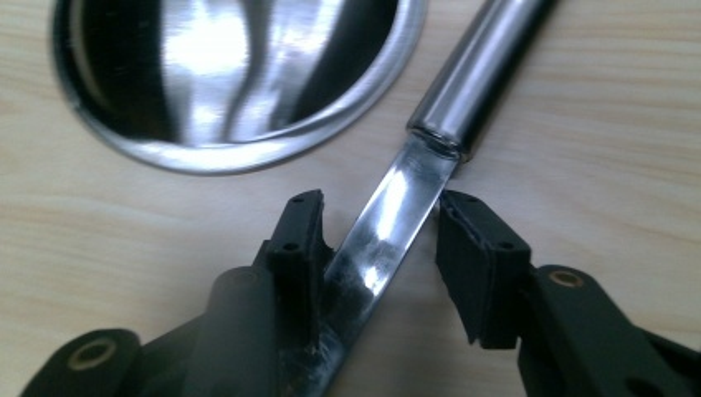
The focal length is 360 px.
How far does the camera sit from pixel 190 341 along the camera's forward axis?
0.205 feet

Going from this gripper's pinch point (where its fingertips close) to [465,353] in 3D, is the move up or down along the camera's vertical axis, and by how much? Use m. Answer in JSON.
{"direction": "down", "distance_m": 0.038}

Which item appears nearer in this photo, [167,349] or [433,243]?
[167,349]

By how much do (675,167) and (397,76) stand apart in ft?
0.303

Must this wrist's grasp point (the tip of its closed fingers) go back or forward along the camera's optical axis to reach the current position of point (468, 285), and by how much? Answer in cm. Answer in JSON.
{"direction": "back", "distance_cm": 3.6}

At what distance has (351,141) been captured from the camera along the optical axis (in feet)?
0.398

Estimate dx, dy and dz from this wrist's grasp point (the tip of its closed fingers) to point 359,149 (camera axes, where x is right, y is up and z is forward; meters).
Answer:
(-0.006, 0.023, 0.008)

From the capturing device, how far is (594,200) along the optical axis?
4.37 inches

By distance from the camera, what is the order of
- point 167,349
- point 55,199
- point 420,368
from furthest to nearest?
point 55,199, point 420,368, point 167,349

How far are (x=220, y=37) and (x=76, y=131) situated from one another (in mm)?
63

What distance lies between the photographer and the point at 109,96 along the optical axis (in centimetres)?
12.8

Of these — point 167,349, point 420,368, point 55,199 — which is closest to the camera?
point 167,349

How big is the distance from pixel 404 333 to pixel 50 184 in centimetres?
13.2

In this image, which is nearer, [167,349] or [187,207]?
[167,349]

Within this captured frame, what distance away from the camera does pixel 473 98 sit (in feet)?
0.363

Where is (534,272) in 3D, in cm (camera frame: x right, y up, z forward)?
(3.5, -1.4, 6.8)

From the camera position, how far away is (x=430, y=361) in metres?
0.104

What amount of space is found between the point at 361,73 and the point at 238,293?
8.7 centimetres

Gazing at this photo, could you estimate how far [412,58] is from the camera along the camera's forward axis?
0.127 m

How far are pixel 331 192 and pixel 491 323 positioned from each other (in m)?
0.064

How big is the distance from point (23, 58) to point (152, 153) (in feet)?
0.243

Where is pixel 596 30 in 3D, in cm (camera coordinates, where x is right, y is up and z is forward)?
(8.6, 5.9, 12.5)

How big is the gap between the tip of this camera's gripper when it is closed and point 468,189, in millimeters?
31

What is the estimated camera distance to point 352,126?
12.2 cm

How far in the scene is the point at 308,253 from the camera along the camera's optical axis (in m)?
0.069

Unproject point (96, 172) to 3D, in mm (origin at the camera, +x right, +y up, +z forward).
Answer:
(-89, 9, 126)
